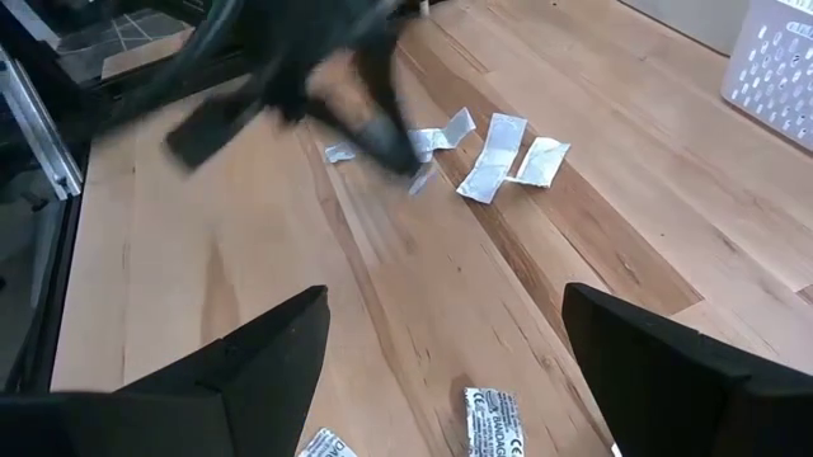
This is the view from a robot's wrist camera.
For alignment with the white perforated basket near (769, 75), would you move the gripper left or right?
Right.
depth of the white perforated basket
~28.8 centimetres.
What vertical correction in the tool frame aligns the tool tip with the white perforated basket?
5.6 centimetres up.
